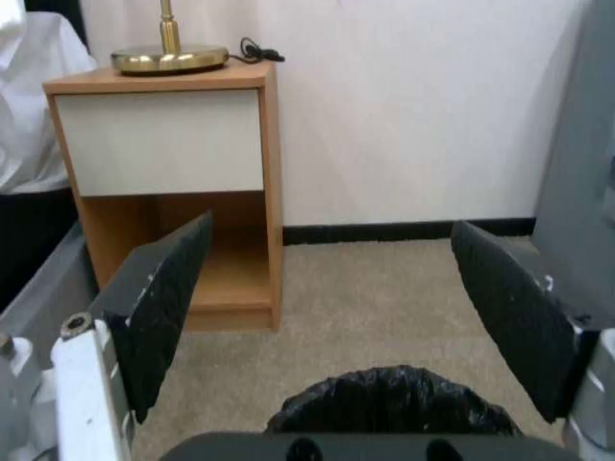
The surface at column 551, row 73 lies at roughly 34.1in from the camera.
The distance between the lens and the surface at column 113, row 260 is 27.5in.
Seen from the camera, the surface at column 40, row 57 lies at a depth of 25.7in.
The image puts the surface at column 156, row 116 at a depth of 22.0in.
The distance between the camera and the surface at column 166, row 410 comes out to 23.8in.
